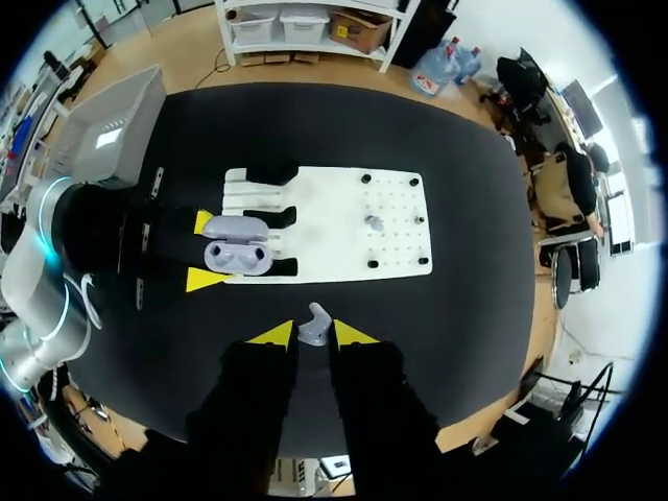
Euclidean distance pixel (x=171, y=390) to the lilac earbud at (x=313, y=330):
33.4 cm
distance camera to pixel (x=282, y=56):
113.5 cm
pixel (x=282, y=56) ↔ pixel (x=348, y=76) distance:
49.8 cm
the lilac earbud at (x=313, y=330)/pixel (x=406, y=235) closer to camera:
the lilac earbud at (x=313, y=330)
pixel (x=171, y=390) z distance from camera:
23.2 cm
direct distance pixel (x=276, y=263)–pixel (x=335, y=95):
30.6 cm
